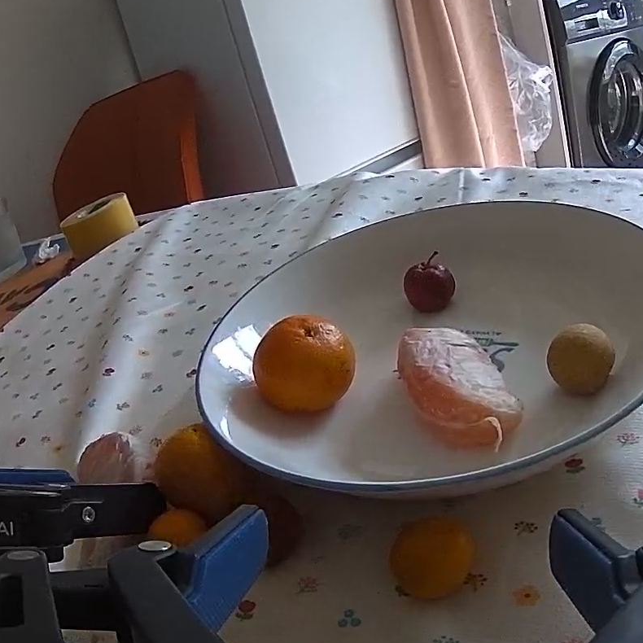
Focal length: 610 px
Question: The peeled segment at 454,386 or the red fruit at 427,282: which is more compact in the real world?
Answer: red fruit

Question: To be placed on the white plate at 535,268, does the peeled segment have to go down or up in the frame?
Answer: up

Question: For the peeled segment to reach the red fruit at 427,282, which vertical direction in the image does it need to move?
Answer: up

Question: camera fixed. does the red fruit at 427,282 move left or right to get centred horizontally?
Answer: left

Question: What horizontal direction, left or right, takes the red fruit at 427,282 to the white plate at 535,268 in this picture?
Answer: right

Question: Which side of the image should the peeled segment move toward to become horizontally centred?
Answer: left

